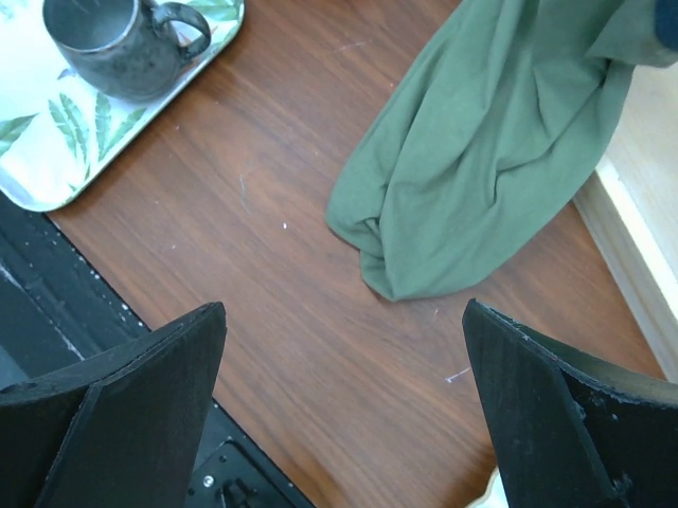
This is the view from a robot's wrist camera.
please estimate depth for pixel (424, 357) Depth: 38 cm.
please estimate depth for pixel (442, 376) Depth: 38 cm.
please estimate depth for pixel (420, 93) Depth: 38 cm.
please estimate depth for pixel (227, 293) Depth: 40 cm.
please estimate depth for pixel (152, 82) Depth: 38 cm.
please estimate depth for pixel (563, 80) Depth: 33 cm.
